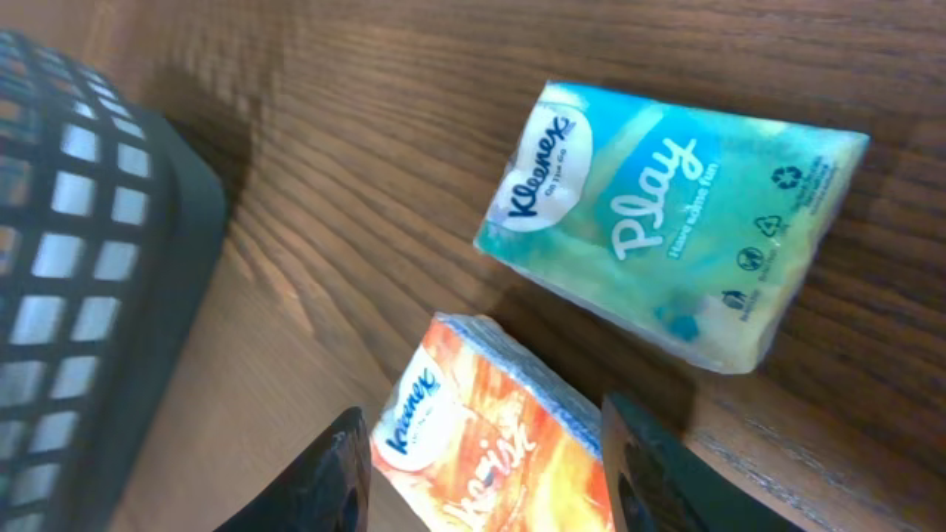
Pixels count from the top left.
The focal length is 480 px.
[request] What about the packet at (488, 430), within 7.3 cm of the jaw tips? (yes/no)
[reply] yes
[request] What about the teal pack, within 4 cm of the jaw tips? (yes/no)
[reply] no
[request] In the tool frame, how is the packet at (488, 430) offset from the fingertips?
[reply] 0.5 cm right, 2.1 cm down, 2.4 cm forward
